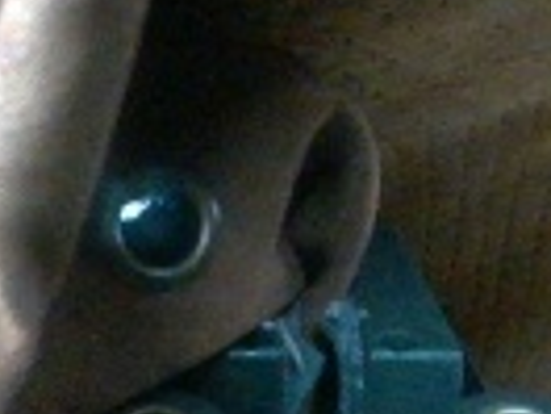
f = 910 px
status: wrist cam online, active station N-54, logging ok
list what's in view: brown material with a round metal ring, teal gripper part, wood-grain surface
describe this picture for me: A blurry, dim close-up of folded brown material with a shiny round metal ring, next to a dark teal gripper part over a wood-grain surface.
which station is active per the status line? station N-54
Camera-to-small metal eyelet at 156,227 range in cm? Leave out the unit. 7.7
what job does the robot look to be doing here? It seems to be gripping or handling a piece of brown, flexible material.
